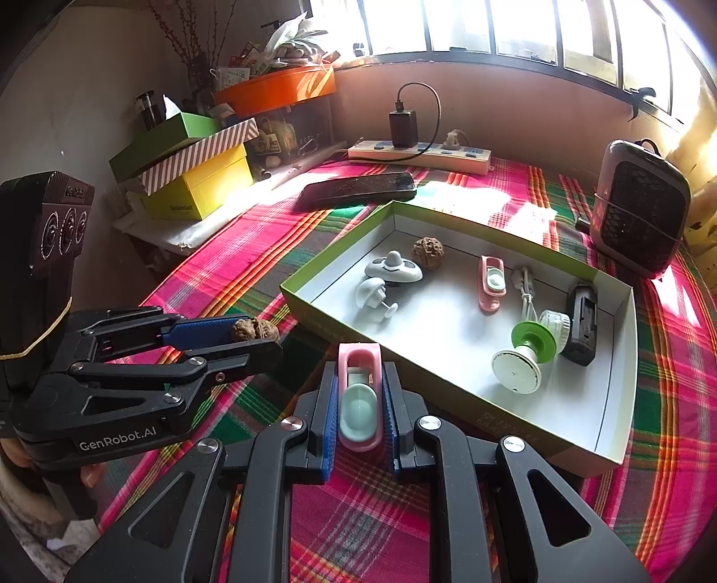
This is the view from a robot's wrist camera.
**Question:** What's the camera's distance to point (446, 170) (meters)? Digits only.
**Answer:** 0.394

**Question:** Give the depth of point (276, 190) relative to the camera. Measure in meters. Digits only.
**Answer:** 0.424

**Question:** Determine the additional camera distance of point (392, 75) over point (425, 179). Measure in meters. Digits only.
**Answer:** 0.080

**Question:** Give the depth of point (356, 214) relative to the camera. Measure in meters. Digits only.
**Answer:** 0.320

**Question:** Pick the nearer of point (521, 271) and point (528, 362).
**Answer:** point (528, 362)

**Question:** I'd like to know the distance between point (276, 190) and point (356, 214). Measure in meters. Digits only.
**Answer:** 0.188

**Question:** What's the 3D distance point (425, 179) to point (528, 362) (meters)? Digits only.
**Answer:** 0.328

